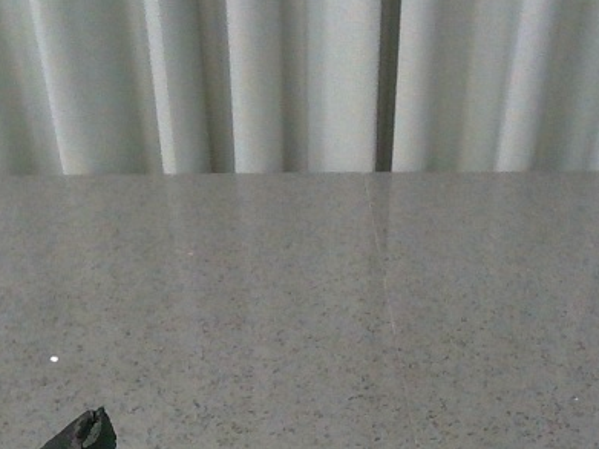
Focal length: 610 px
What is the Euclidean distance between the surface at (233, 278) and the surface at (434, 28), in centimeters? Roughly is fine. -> The distance is about 35 centimeters.
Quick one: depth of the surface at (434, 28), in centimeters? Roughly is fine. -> I'd estimate 64 centimeters.
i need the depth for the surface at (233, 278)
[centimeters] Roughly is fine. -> About 47 centimeters from the camera.
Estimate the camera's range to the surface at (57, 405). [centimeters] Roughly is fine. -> It's 34 centimeters away.
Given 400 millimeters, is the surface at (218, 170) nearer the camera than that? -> No.
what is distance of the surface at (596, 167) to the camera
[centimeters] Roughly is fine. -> About 71 centimeters.
